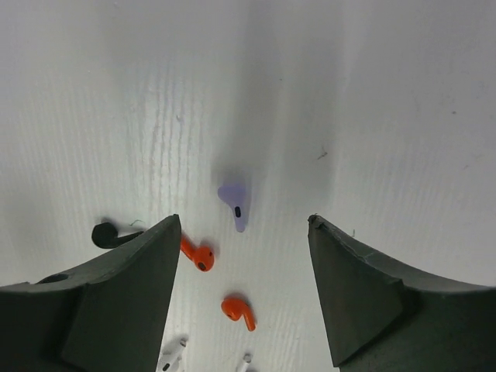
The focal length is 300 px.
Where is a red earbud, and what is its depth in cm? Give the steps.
Location: (235, 308)
Endpoints: (234, 320), (247, 306)
Span in pixels = √((247 − 234)² + (320 − 306)²) = 19 px
True span ≈ 1.3 cm
Distance = focal length × true span ÷ span in pixels = 300 × 1.3 ÷ 19 = 20.5 cm
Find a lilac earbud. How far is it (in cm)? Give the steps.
Location: (231, 194)
Endpoints: (227, 184), (246, 219)
Span in pixels = √((246 − 227)² + (219 − 184)²) = 40 px
True span ≈ 2.6 cm
Distance = focal length × true span ÷ span in pixels = 300 × 2.6 ÷ 40 = 19.5 cm
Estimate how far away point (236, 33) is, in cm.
15.2
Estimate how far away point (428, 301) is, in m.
0.052
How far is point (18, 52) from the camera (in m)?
0.160
